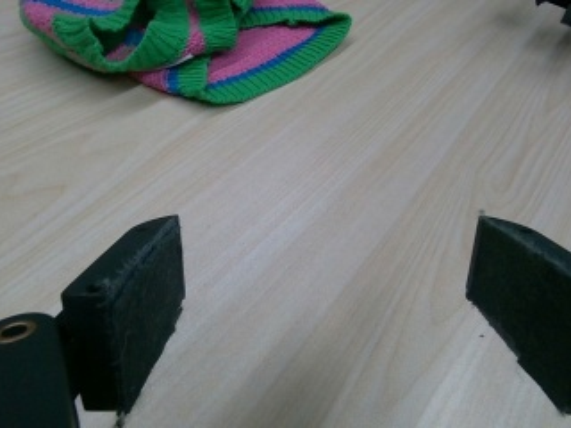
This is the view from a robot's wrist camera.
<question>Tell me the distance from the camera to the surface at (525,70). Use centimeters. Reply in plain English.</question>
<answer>It's 29.5 centimeters away.</answer>
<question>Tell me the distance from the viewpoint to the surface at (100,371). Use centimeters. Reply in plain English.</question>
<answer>6.5 centimeters or so.</answer>
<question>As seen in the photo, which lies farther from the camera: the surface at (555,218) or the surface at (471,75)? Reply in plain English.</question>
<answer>That's the surface at (471,75).</answer>
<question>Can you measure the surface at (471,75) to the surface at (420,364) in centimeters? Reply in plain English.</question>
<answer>I'd say 22.5 centimeters.</answer>
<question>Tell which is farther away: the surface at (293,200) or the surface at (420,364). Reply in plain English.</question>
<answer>Looks like the surface at (293,200).</answer>
